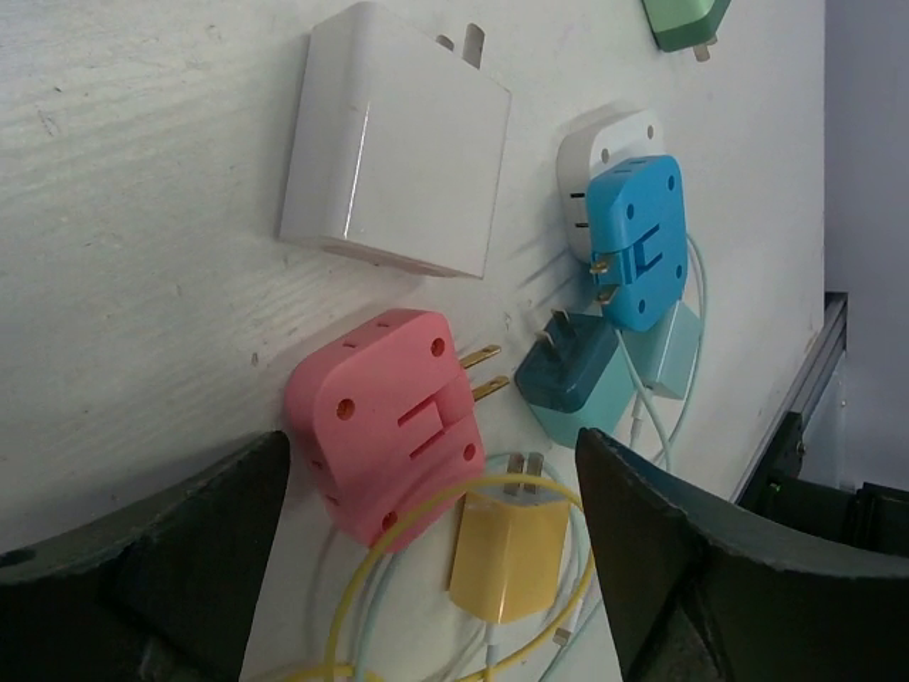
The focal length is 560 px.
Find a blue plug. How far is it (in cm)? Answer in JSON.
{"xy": [573, 377], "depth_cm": 20.9}
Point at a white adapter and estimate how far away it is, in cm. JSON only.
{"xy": [395, 159], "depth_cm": 13.5}
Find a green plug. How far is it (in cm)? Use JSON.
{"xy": [683, 24], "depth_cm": 25.3}
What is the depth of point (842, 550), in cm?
7.4
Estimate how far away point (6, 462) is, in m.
0.110
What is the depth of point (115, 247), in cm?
11.8
